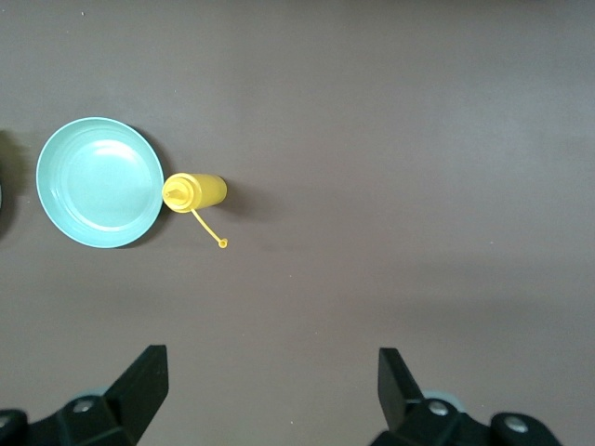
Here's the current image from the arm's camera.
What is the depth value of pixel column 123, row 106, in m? 0.553 m from the camera.
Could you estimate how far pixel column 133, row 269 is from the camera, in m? Estimated at 0.590 m.
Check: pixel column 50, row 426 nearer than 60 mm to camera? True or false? false
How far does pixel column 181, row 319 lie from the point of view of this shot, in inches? Somewhere near 23.6 in.
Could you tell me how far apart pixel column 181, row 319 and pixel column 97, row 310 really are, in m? The distance is about 0.145 m.
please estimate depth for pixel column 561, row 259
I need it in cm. That's 56.3 cm.
